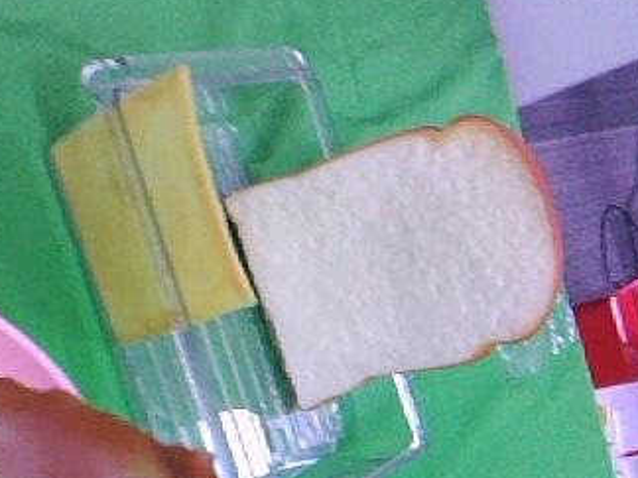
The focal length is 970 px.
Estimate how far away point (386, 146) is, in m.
0.409
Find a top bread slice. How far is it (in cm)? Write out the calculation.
Location: (400, 256)
Opposite edges: (264, 307), (552, 205)
Apparent size = √((552 - 264)² + (307 - 205)²) = 306 px
True size ≈ 13.1 cm
Distance from the camera = focal length · true size / apparent size = 970 · 13.1 / 306 = 41.5 cm
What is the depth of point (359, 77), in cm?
55.9
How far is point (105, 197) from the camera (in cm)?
36.6
